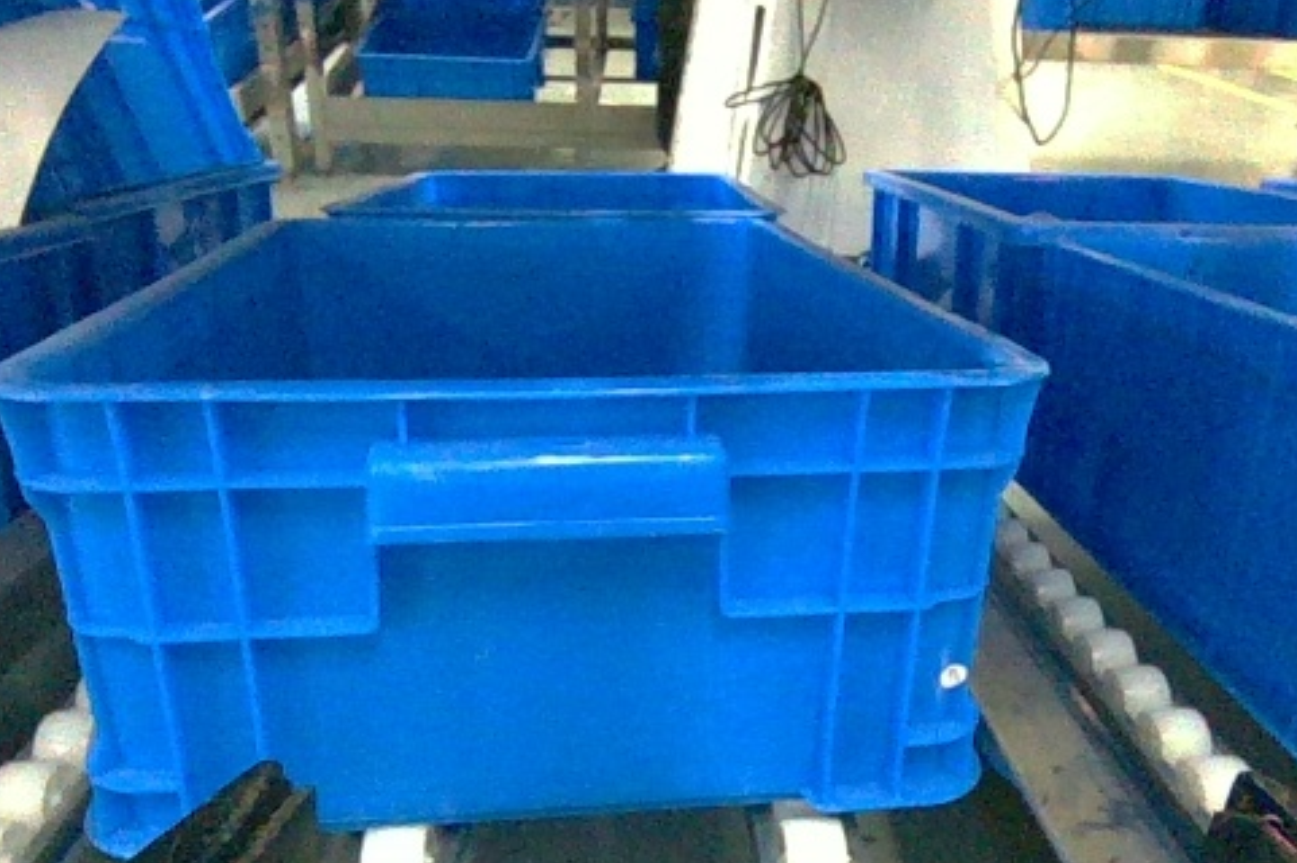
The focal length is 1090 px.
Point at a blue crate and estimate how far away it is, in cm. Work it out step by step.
Pixel: (546, 516)
Endpoints: (54, 547), (1001, 490)
Span in the image = √((1001 - 54)² + (547 - 490)²) = 949 px
Real span ≈ 28.7 cm
Depth = focal length · real span / span in the image = 1090 · 28.7 / 949 = 33.0 cm
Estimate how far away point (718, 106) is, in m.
1.53
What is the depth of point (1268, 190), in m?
0.98
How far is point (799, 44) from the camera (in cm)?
142.5
